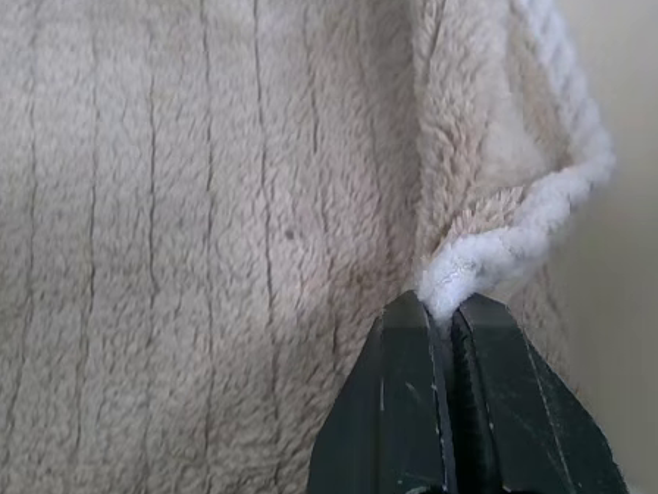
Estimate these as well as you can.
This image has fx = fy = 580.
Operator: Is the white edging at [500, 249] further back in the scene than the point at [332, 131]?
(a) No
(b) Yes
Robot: (a)
